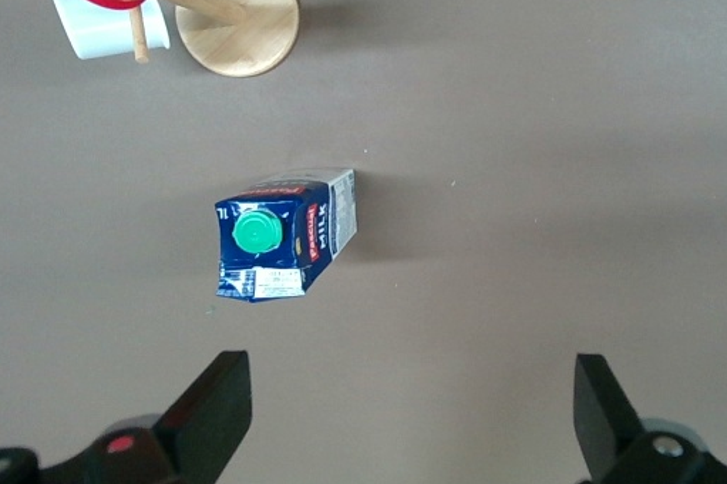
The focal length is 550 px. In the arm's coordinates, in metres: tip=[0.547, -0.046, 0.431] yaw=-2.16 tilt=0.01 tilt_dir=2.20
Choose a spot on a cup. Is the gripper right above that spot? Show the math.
Cup: at (98, 30)
Where the gripper would land: (440, 194)
Error right in the picture ≈ -0.254 m
Error up in the picture ≈ 0.153 m
Picture right, in the arm's axes = (cos(yaw), sin(yaw)) = (cos(-2.16), sin(-2.16)) = (-0.556, -0.831)
Picture up, in the arm's axes = (-sin(yaw), cos(yaw)) = (0.831, -0.556)
Move = error right * picture right + error up * picture up = -0.254 * (-0.556, -0.831) + 0.153 * (0.831, -0.556) = (0.268, 0.126) m
New position = tip + move = (0.547, -0.046) + (0.268, 0.126) = (0.815, 0.080) m
Distance to move = sqrt(0.268^2 + 0.126^2) = 0.296 m
Lined up (within 0.02 m)? 0.296 >= 0.02, so no
